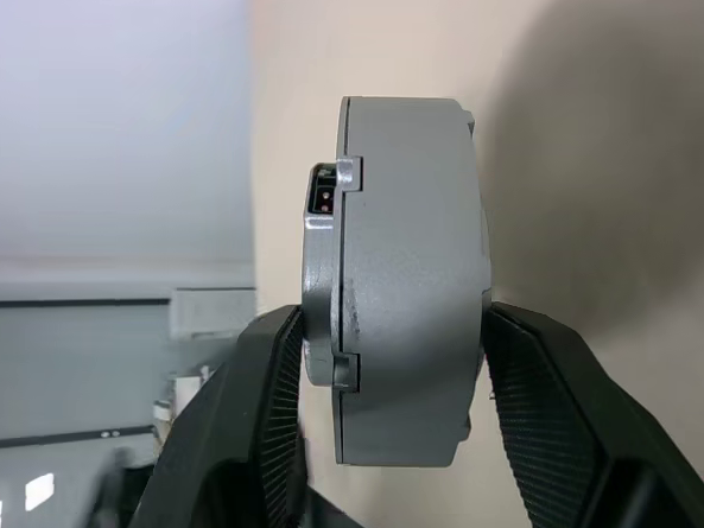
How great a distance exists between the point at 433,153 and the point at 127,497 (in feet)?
0.719

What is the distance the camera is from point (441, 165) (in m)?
0.097

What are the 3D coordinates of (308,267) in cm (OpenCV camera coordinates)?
(-0.9, 0.1, 9.5)

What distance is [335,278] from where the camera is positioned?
0.086 metres

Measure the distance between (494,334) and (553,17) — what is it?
0.361 feet

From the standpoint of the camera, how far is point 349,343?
0.086 metres

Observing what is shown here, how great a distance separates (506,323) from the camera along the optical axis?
0.278 ft

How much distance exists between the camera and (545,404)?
7.2 centimetres

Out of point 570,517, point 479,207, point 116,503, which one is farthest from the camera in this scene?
point 116,503

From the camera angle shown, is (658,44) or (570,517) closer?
(570,517)

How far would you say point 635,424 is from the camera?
0.064m

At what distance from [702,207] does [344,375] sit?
0.285 ft

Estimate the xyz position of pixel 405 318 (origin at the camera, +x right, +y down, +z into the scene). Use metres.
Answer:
(0.010, 0.010, 0.085)

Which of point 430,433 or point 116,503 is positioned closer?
point 430,433

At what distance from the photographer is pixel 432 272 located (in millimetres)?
86

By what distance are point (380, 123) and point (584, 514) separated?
8.1 centimetres

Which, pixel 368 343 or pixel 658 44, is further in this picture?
pixel 658 44

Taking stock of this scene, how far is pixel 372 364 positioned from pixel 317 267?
22mm

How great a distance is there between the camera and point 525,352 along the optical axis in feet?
0.256

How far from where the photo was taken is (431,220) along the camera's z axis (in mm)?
90

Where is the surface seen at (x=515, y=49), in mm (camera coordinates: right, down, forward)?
(55, -73, 161)

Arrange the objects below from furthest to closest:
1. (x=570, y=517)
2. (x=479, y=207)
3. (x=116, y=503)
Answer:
(x=116, y=503), (x=479, y=207), (x=570, y=517)
